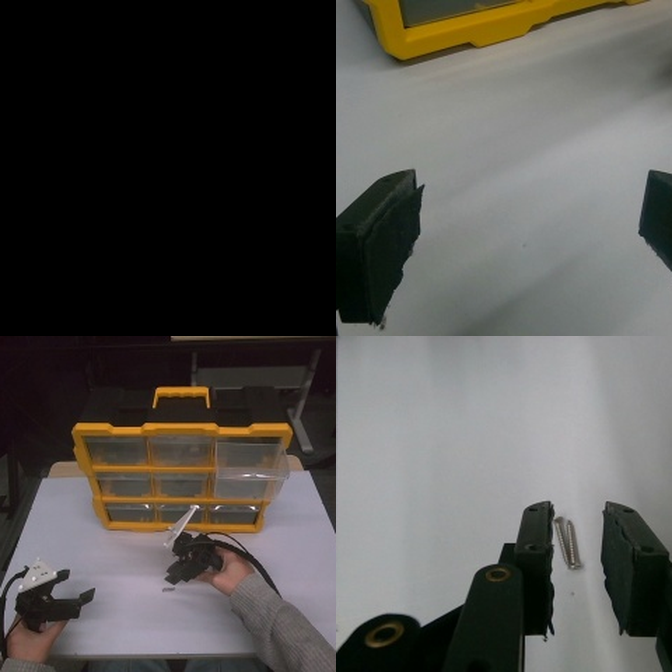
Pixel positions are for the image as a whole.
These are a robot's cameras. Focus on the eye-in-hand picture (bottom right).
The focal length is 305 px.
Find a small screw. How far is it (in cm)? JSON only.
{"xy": [567, 542], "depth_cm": 15.3}
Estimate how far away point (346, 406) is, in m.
0.21
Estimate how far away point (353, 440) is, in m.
0.20
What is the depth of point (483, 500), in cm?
16.9
